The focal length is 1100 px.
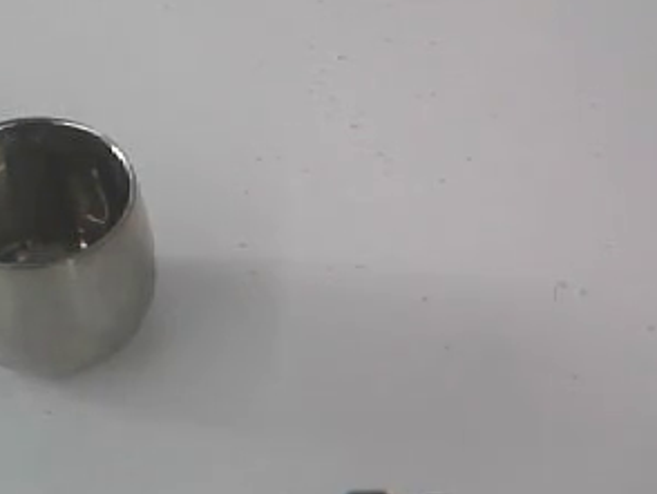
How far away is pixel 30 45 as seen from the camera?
1.767ft

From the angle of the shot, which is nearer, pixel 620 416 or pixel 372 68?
pixel 620 416

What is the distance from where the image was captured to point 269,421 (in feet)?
1.368

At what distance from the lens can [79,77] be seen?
528mm

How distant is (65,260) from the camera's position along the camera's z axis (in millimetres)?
366

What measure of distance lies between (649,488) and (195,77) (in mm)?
281

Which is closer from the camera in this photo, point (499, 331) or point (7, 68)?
point (499, 331)

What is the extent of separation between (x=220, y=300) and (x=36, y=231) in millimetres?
75

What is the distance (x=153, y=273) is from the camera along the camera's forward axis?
0.424 meters

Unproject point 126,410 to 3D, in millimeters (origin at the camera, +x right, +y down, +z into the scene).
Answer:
(-76, 61, 418)

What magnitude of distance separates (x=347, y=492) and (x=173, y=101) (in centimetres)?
21.3

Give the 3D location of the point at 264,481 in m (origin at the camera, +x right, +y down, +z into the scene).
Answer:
(-0.023, 0.086, 0.401)

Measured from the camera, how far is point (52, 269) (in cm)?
36.6

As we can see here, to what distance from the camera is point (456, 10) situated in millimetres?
575

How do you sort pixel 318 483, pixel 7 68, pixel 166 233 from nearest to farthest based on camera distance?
pixel 318 483, pixel 166 233, pixel 7 68

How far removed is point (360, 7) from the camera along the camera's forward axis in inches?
22.51

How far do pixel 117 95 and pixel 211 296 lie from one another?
0.124m

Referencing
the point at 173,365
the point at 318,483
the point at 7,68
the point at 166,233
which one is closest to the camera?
the point at 318,483

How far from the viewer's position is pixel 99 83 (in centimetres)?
52.6

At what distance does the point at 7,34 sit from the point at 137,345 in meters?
0.191

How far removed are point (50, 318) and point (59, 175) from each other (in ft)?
0.196

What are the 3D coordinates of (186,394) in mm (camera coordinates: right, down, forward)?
(-54, 56, 423)

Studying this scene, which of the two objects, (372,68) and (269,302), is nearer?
(269,302)
